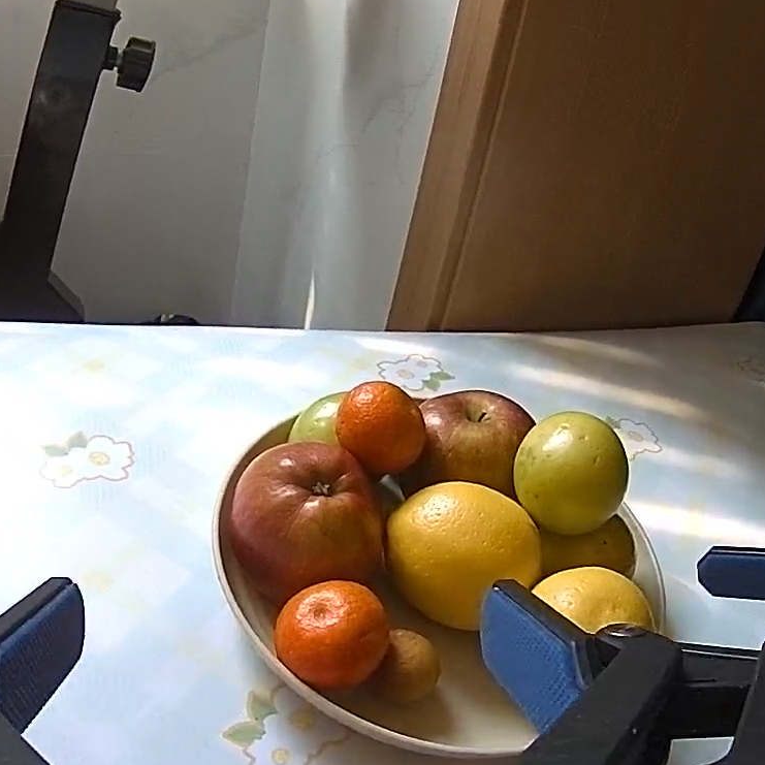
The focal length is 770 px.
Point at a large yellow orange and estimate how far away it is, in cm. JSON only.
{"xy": [456, 541], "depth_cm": 27.5}
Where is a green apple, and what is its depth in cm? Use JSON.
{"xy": [571, 467], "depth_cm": 27.5}
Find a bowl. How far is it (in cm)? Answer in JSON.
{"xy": [468, 719], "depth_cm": 26.9}
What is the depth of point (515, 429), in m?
0.320
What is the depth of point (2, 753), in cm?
6.9
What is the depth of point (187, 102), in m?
0.986
